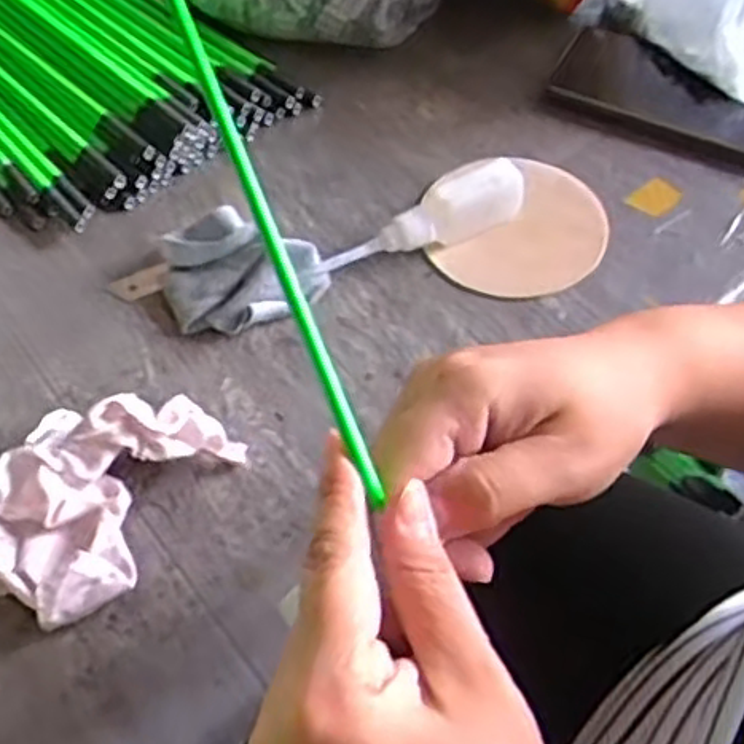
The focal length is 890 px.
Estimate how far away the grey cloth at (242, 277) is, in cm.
49.1
